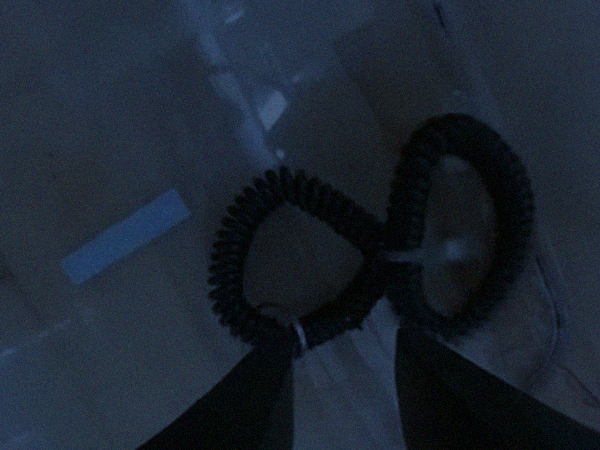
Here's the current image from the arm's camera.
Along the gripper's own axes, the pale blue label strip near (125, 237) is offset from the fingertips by 0.06 meters left, 0.01 meters up and 0.06 meters forward.
